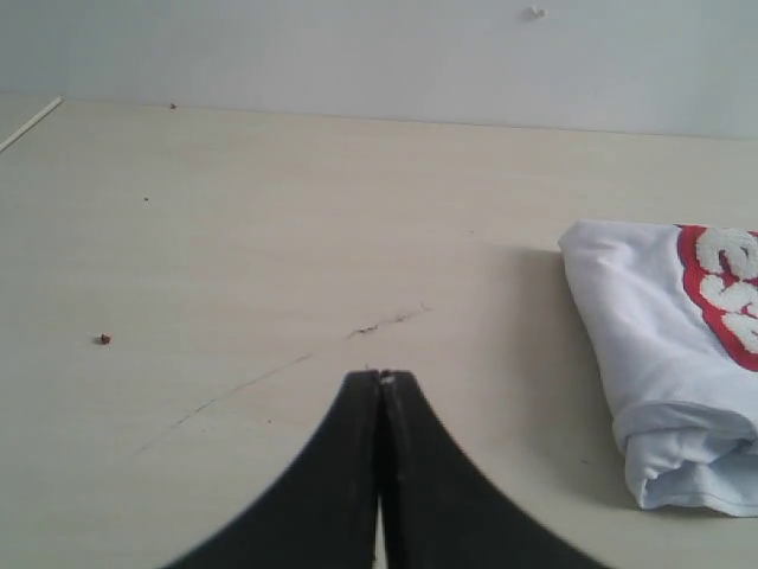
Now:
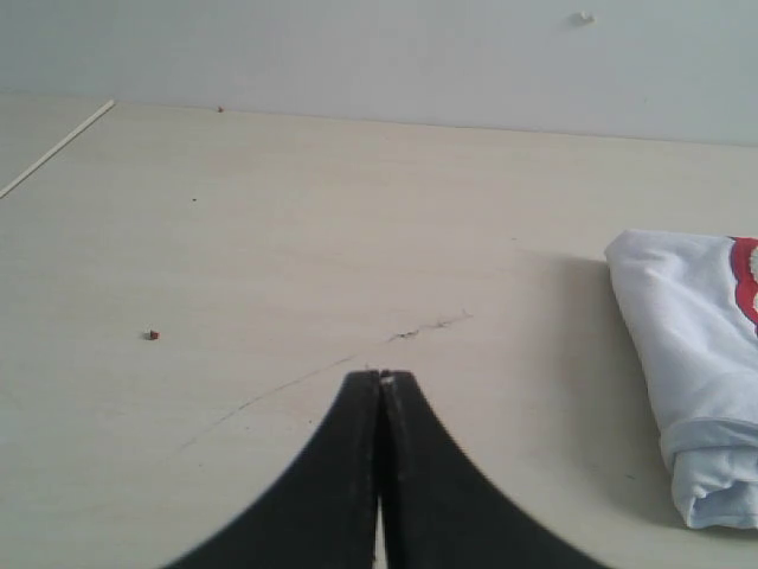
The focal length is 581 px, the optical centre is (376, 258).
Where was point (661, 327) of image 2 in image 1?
[612, 315]
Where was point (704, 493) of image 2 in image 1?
[655, 474]
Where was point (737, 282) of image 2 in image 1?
[684, 269]
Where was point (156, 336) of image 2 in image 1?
[108, 340]
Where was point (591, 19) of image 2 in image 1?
[542, 13]
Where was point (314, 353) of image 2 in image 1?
[272, 352]
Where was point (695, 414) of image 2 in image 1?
[646, 398]
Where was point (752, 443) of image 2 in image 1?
[700, 424]
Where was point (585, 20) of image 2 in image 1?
[537, 15]
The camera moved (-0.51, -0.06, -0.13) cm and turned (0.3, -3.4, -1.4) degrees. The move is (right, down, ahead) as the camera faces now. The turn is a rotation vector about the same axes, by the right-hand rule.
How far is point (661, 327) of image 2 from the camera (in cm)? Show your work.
In image 1: (612, 315)
Lens distortion: small
Without the rotation = (612, 315) rotated by (-0.3, 3.4, 1.4) degrees = (652, 326)
Shift in x = 652 - 661 = -9 px, too small to triangulate
Estimated depth: about 35.0 cm
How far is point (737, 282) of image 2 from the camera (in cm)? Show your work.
In image 1: (684, 269)
Lens distortion: small
Without the rotation = (684, 269) rotated by (-0.3, 3.4, 1.4) degrees = (729, 281)
Shift in x = 729 - 737 = -8 px, too small to triangulate
Estimated depth: about 39.2 cm
